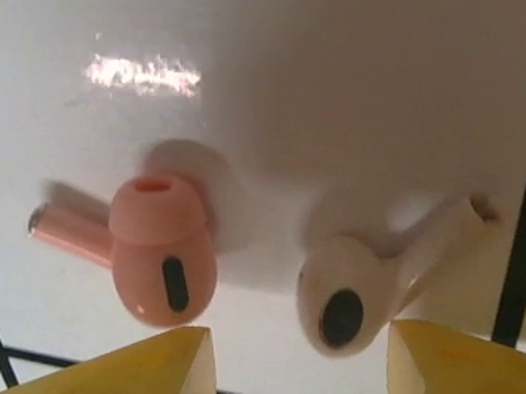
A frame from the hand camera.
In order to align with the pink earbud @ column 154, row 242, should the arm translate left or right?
Left.
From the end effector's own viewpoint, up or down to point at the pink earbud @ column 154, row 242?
Up.
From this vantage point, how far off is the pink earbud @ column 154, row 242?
~0.089 m.
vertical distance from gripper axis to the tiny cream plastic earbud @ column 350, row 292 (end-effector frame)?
0.012 m up.
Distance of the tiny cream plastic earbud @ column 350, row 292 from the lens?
~0.088 m.
